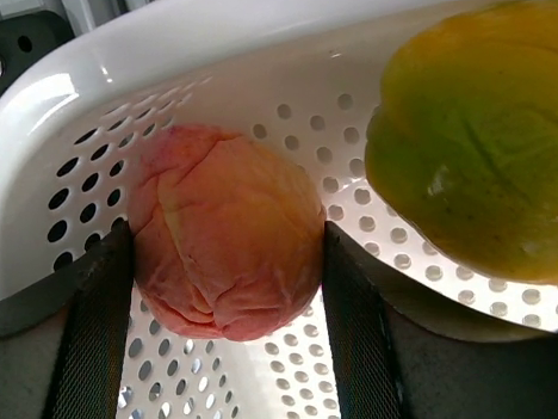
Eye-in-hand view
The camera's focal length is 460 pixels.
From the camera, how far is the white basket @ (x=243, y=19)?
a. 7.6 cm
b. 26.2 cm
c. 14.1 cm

a

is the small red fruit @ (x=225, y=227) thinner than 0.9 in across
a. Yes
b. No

b

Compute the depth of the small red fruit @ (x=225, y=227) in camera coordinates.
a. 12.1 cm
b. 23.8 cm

a

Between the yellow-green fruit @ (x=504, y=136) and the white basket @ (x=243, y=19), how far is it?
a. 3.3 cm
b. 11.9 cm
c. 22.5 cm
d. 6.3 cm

d

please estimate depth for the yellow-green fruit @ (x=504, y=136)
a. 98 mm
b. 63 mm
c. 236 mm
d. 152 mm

a

